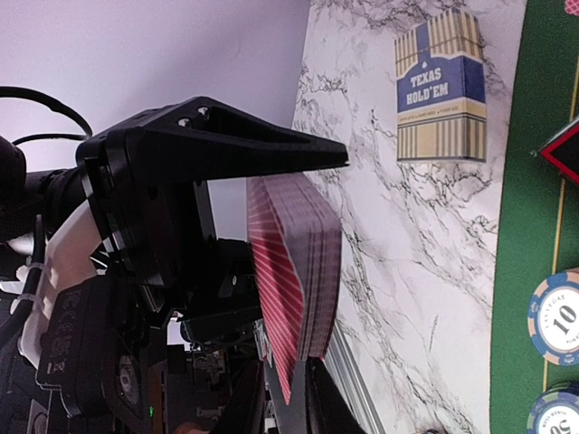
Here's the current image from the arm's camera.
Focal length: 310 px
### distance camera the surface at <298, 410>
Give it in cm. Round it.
48 centimeters

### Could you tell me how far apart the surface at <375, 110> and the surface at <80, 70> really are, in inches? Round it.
19 inches

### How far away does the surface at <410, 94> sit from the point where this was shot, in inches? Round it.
7 inches

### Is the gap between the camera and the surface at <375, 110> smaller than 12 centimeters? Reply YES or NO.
NO

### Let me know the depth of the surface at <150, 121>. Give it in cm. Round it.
10 centimeters

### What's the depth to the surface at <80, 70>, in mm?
418 millimeters

